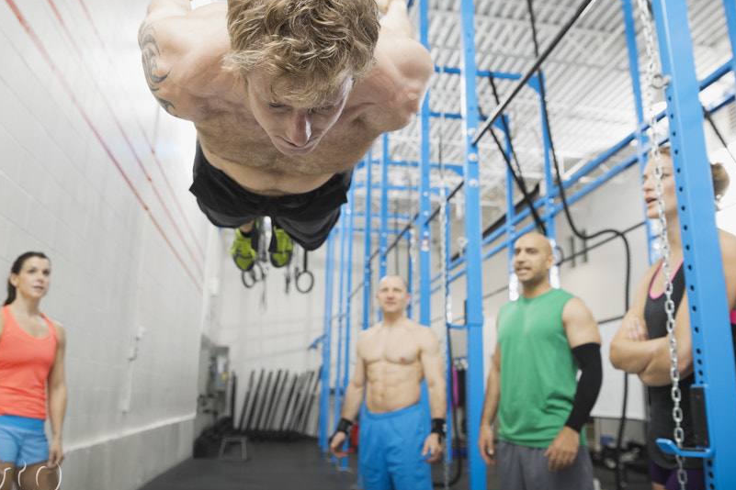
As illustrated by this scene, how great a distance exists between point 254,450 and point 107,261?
6119 mm

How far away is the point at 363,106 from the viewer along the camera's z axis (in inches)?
56.8

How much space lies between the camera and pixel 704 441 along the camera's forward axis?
4.23 ft

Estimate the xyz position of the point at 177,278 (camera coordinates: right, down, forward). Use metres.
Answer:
(-2.21, 0.39, 6.49)

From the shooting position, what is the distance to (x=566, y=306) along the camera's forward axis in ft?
8.28

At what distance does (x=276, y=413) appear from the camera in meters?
11.7

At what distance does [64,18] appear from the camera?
287 centimetres

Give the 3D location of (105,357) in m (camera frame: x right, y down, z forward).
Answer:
(-1.81, 0.77, 3.85)

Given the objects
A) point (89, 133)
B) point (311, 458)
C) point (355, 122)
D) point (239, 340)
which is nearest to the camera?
point (355, 122)

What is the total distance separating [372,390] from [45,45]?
2.58 metres

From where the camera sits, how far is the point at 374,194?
41.6ft

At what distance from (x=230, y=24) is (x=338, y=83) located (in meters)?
0.26

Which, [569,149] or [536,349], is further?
[569,149]

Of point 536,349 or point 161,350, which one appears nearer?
point 536,349

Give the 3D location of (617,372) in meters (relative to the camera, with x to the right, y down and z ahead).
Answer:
(3.71, 1.89, 8.68)

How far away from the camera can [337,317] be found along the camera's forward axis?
8316 mm

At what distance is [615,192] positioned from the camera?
29.7 feet

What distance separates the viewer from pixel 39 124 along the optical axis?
2683mm

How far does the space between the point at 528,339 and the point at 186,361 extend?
19.3ft

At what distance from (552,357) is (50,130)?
265cm

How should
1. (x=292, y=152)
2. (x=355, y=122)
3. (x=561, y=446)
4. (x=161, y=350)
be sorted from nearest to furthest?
(x=292, y=152)
(x=355, y=122)
(x=561, y=446)
(x=161, y=350)

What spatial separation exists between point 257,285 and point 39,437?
11.0 m
